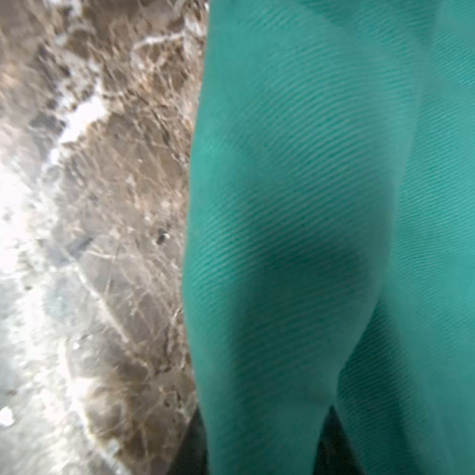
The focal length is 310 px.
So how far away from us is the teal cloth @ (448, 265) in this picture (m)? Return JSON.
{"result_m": 0.123}
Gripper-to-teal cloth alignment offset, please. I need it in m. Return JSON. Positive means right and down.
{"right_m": 0.074, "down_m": -0.015}
